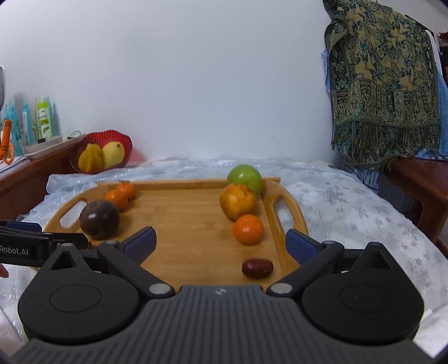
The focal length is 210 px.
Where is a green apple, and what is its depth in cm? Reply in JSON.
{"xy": [244, 176], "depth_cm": 31.5}
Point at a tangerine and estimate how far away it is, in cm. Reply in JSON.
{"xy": [249, 229], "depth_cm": 23.2}
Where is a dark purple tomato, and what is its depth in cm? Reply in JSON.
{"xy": [99, 219], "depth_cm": 23.7}
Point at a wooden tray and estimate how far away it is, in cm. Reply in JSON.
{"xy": [182, 223], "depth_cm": 28.7}
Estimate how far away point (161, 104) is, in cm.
66.6
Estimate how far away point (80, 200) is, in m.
0.315
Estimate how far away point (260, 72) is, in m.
0.617
